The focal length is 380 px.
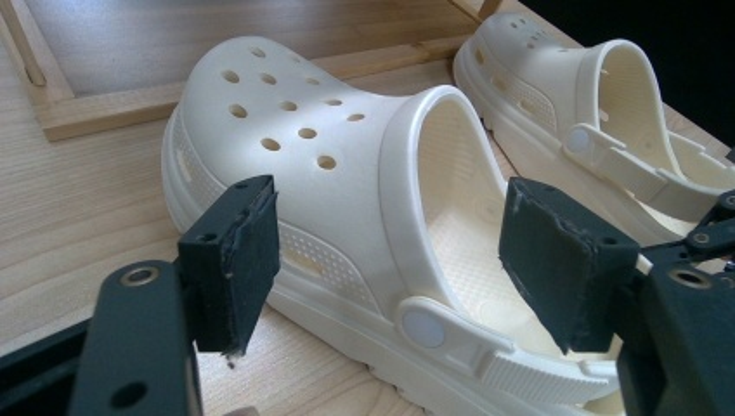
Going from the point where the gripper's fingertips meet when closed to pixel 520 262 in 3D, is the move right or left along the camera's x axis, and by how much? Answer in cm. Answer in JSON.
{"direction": "right", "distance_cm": 3.5}

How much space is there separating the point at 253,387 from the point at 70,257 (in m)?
0.102

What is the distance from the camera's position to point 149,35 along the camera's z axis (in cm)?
27.2

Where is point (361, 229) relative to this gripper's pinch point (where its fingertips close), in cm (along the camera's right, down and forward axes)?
(-0.7, 1.2, 2.7)

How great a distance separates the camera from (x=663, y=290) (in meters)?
0.061

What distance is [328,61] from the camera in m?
0.313

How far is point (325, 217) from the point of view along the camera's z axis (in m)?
0.137

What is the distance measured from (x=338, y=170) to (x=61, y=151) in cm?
16.1

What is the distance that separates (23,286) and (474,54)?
0.348m

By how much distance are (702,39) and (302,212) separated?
608 millimetres

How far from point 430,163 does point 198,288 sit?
145 mm

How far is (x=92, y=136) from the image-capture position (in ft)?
0.687

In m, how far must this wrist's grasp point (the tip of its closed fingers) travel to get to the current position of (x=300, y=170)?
0.052

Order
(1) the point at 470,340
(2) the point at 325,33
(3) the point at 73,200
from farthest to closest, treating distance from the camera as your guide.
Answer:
(2) the point at 325,33, (3) the point at 73,200, (1) the point at 470,340

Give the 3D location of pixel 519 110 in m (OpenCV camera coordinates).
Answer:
(0.120, -0.078, 0.296)

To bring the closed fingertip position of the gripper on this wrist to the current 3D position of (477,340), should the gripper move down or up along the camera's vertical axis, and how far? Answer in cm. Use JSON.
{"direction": "down", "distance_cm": 4.7}

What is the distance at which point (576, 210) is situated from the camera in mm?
86

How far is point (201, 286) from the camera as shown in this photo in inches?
2.87

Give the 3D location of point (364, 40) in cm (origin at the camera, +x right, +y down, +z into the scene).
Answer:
(-0.3, -15.9, 35.6)

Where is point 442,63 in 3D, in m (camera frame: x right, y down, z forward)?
(0.076, -0.147, 0.380)

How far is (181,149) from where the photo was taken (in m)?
0.168

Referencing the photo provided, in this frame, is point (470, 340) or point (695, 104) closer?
point (470, 340)

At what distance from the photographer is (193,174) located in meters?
0.164

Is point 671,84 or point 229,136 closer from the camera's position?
point 229,136

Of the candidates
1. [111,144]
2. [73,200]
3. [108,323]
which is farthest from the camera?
[111,144]

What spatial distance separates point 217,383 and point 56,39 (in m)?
0.246

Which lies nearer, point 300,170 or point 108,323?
point 108,323
